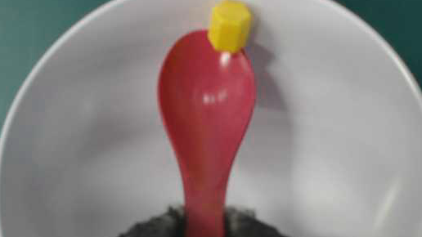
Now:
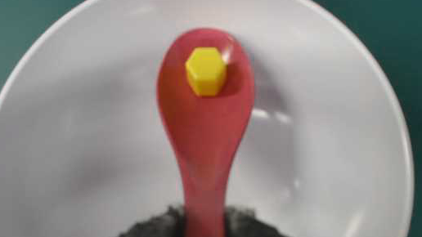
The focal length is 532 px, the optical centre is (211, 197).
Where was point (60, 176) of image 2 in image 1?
[66, 175]
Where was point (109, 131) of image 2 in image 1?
[115, 129]
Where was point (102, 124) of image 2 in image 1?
[108, 121]
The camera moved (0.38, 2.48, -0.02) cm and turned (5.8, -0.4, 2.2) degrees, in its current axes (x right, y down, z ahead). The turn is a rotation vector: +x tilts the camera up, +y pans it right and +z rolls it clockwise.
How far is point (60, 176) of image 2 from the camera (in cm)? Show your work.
Same point in image 1: (66, 175)
Lens distortion: small
Without the rotation = (66, 175) rotated by (-5.8, 0.4, -2.2) degrees = (70, 234)
Shift in y = 234 - 176 = 58 px
Pixels from centre = 234 - 197 = 37 px
Depth = (focal length × move down - pixels from centre × move ahead) / shift = (532 × 2.48 - 37 × (-0.02)) / 58 = (1319.36 - (-0.74)) / 58 = 1320.1 / 58 = 22.8 cm
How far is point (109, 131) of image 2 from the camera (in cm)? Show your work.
Same point in image 1: (115, 129)
Lens distortion: small
Without the rotation = (115, 129) rotated by (-5.8, 0.4, -2.2) degrees = (118, 187)
Shift in y = 187 - 131 = 56 px
Pixels from centre = 187 - 197 = -10 px
Depth = (focal length × move down - pixels from centre × move ahead) / shift = (532 × 2.48 - (-10) × (-0.02)) / 56 = (1319.36 - 0.2) / 56 = 1319.16 / 56 = 23.6 cm
